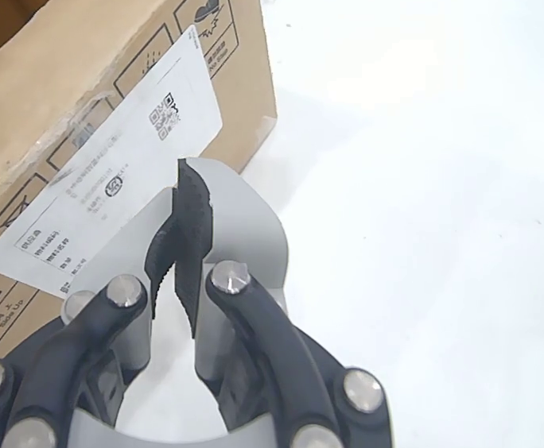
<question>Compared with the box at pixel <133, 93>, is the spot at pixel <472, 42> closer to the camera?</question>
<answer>nope</answer>
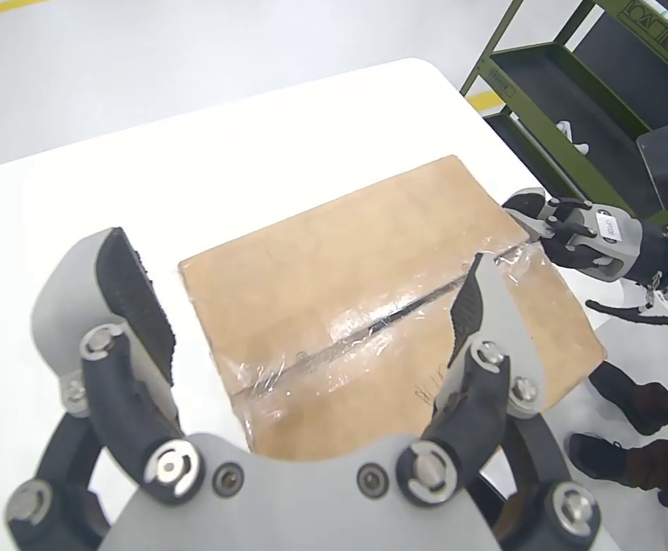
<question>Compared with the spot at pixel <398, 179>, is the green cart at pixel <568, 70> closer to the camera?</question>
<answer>nope</answer>
